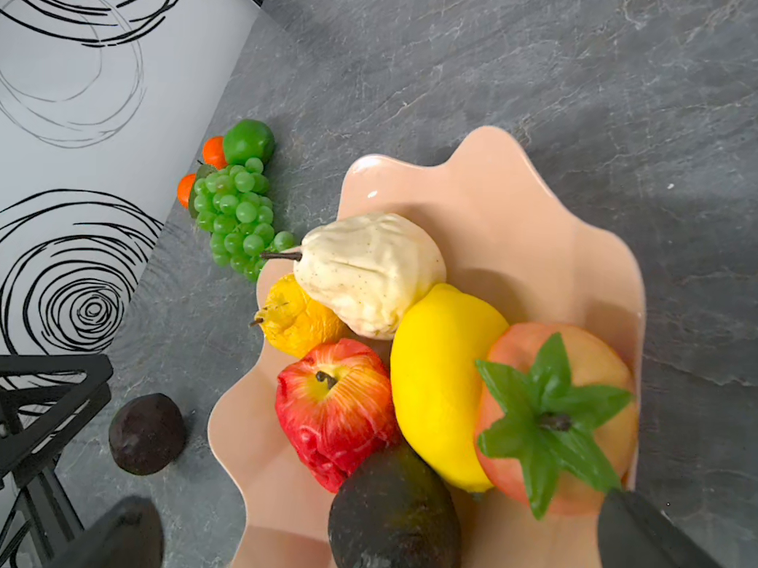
Prompt: If tape were laid horizontally from the left edge of the picture, which would it reach using less tape, the dark fruit near (148, 424) or the green calyx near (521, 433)?
Response: The dark fruit.

Prompt: Drag the green calyx horizontally toward the nearest side edge of the frame. Which of its sides is at the back, right or left?
Response: Left.

Prompt: If this scene were split into depth-ordered layers for compositing, would the layer for the dark fruit near (148, 424) sit below the layer for the green calyx?
Response: Yes.

Prompt: If the wavy peach-pink bowl near (546, 266) were pushed a little toward the left edge of the frame, would it get farther from the centre?
Response: No.

